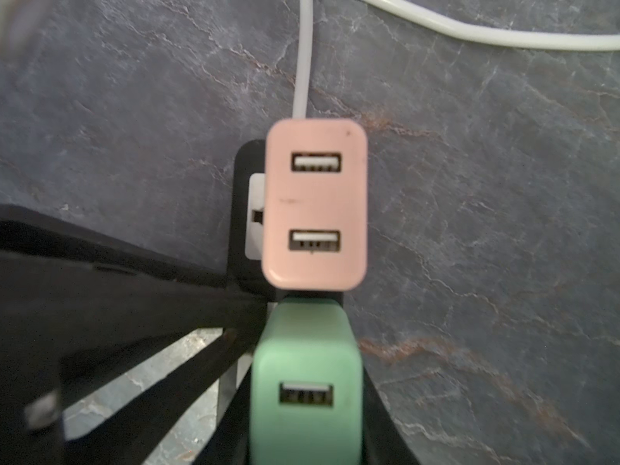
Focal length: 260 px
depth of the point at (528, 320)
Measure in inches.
~5.5 inches

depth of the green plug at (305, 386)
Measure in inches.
~2.4 inches

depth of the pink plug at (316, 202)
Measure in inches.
~2.5 inches

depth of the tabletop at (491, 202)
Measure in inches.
~5.6 inches

